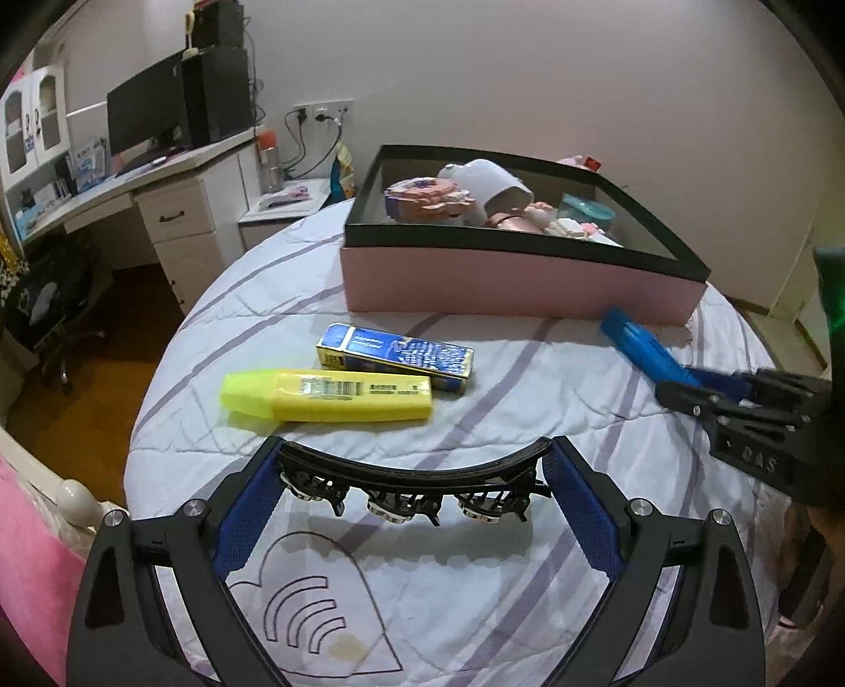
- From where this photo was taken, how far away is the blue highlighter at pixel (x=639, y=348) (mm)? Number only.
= 175
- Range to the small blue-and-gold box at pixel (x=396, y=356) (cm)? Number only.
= 15.9
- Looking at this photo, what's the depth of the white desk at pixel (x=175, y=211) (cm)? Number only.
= 74.2
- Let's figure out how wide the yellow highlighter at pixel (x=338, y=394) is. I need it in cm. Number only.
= 2.5
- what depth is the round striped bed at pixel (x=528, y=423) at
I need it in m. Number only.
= 0.148
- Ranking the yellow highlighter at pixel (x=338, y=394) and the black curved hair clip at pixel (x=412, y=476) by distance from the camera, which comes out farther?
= yellow highlighter
